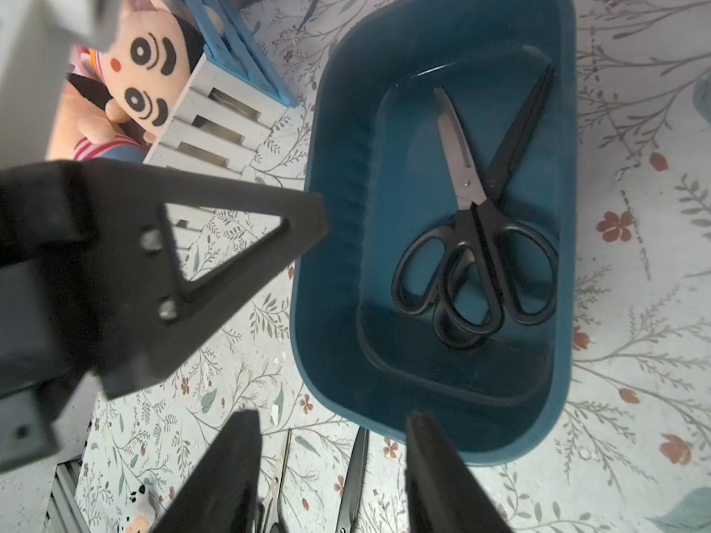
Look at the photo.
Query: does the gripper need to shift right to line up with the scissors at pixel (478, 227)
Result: Yes
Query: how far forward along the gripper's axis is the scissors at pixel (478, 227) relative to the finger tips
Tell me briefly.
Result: 6.1 inches along the approach axis.
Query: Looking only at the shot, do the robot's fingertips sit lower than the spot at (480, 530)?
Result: No.
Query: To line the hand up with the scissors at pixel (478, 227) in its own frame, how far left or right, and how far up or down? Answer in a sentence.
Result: It's 3.7 inches to the right and 1.0 inches down in the gripper's frame.
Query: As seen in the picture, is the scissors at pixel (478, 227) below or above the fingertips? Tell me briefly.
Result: In the picture, the scissors at pixel (478, 227) is above the fingertips.
